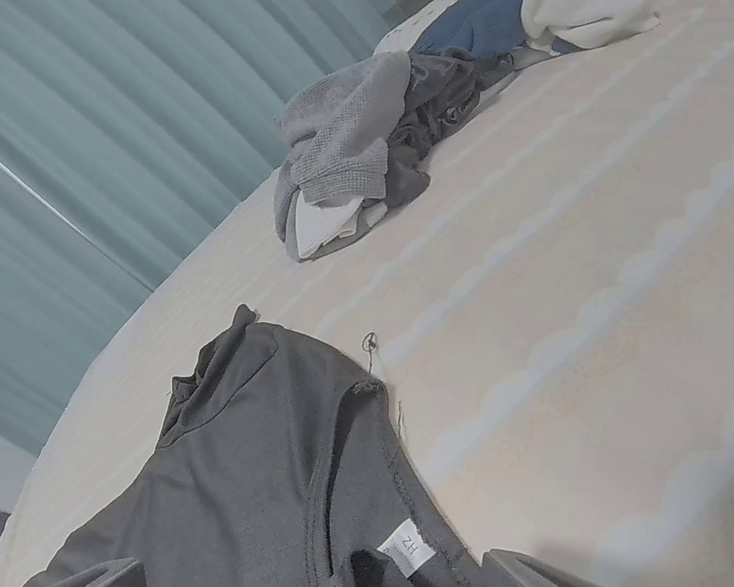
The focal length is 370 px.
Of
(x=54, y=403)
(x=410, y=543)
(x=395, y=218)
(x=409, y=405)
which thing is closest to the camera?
(x=410, y=543)

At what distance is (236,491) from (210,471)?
43 millimetres

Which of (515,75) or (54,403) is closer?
(515,75)

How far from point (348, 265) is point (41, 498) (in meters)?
0.821

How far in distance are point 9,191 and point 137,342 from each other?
1202mm

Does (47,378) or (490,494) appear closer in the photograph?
(490,494)

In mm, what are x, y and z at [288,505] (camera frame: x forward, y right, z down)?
(169, -39, 110)

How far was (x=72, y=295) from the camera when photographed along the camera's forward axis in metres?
1.457

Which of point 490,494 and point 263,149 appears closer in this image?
point 490,494

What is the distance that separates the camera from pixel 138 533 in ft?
0.719

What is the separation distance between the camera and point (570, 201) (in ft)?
0.717

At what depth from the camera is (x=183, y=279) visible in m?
0.962

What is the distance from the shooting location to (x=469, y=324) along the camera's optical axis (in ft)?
0.651

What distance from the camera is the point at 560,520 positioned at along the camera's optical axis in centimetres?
10.4

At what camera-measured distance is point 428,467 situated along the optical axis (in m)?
0.149

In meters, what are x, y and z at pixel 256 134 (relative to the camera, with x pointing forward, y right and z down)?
(1.426, -0.419, -0.651)

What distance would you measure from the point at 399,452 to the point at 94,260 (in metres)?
1.797

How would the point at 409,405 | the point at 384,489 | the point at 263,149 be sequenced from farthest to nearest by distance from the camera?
1. the point at 263,149
2. the point at 409,405
3. the point at 384,489

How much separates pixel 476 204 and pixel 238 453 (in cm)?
24.8

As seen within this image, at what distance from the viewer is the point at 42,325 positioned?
145.6 cm

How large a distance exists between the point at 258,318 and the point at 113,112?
1.417 metres

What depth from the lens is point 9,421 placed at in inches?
62.32

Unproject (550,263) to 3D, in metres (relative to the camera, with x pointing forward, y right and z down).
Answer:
(0.195, 0.098, -0.018)
